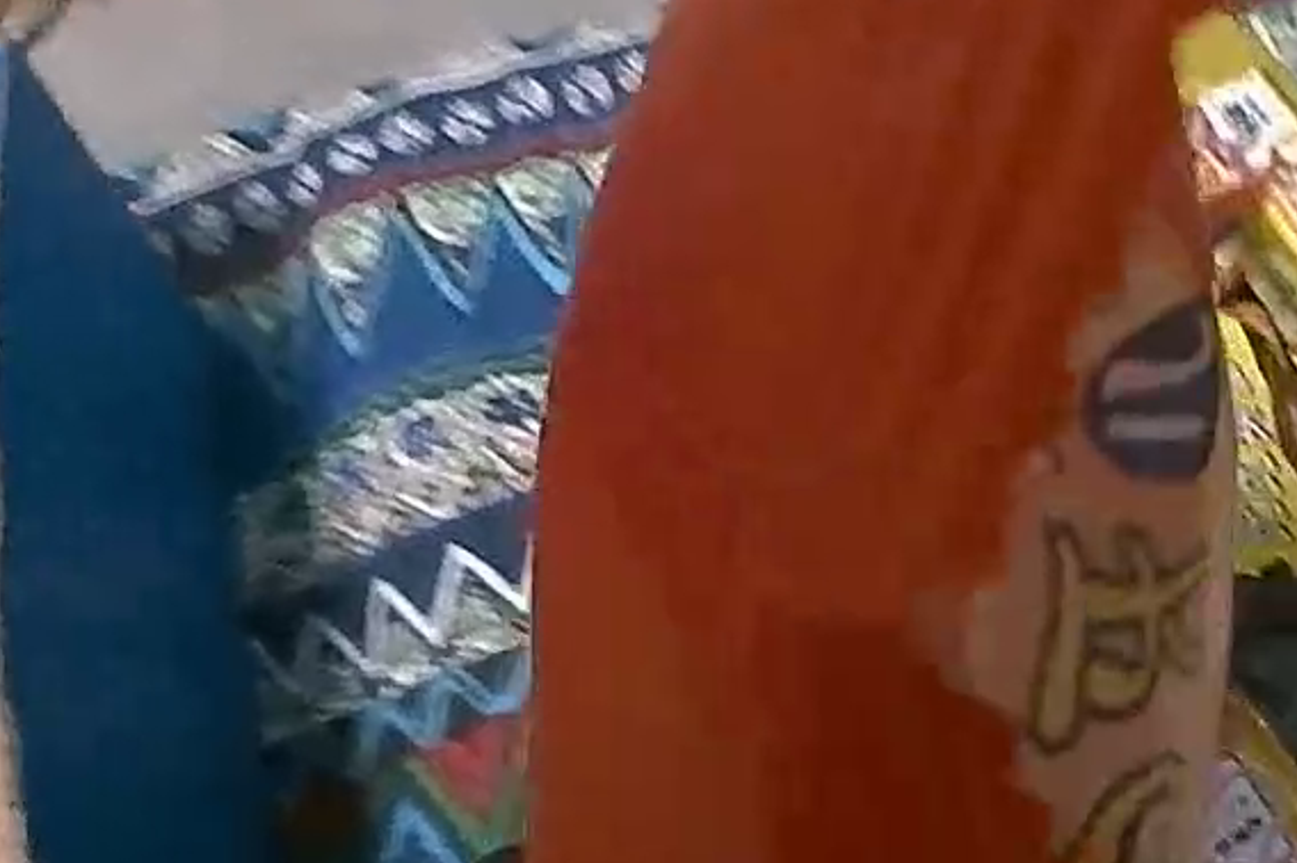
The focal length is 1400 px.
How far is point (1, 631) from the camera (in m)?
0.156
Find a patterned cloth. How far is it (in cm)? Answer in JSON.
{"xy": [421, 377], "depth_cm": 28.1}
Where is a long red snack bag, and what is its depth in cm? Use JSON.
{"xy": [903, 293], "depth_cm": 5.8}
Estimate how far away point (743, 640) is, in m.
0.061
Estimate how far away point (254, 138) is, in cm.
31.7
